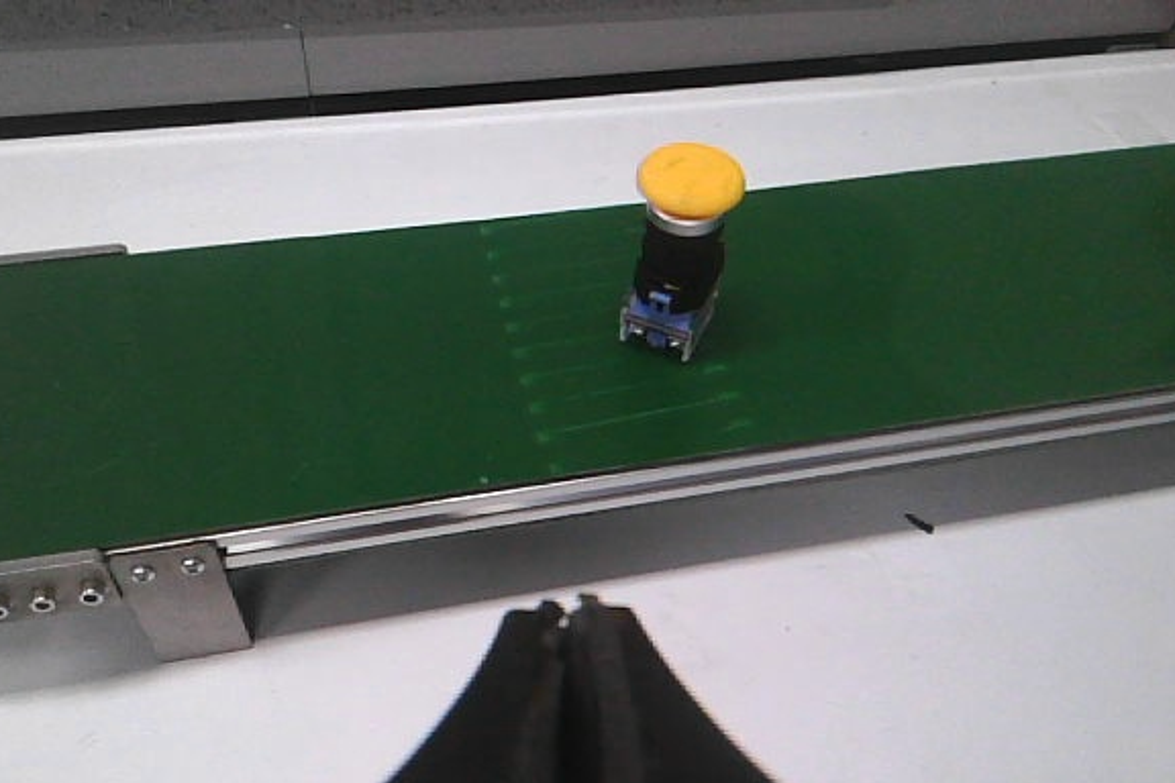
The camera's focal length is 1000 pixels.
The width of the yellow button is 3 centimeters.
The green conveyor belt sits 37 centimeters from the camera.
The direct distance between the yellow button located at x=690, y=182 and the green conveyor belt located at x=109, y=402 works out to 22 centimeters.
